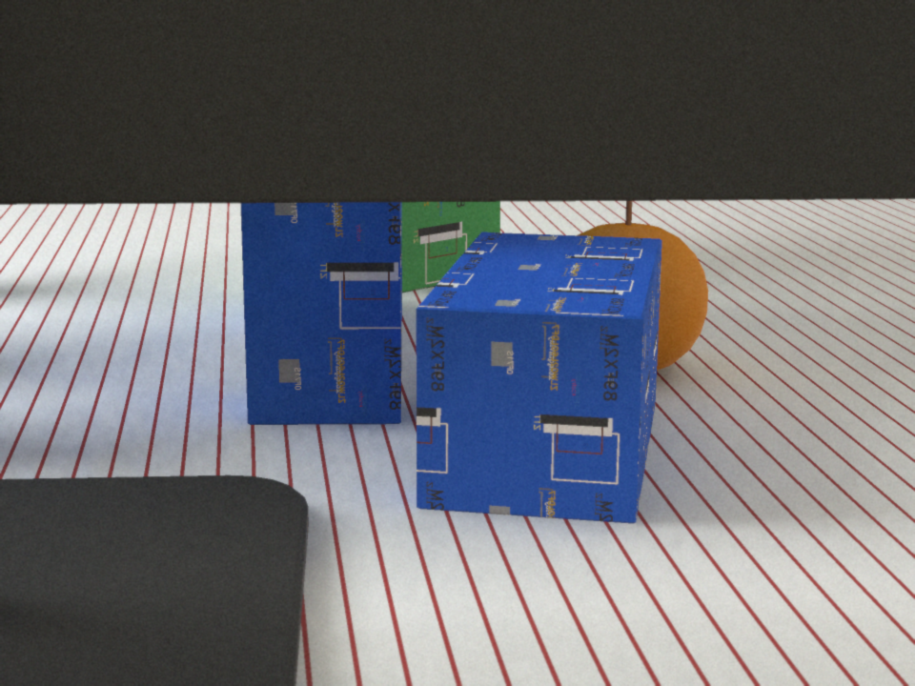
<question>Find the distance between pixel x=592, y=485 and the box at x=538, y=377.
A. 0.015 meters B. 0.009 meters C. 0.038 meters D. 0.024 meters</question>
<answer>C</answer>
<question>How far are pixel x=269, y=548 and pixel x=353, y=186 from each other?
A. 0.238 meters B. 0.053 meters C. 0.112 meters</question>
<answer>C</answer>
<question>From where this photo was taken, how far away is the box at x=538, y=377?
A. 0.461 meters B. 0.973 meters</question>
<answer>A</answer>
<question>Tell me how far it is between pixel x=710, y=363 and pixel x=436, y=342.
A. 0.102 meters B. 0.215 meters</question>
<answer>B</answer>
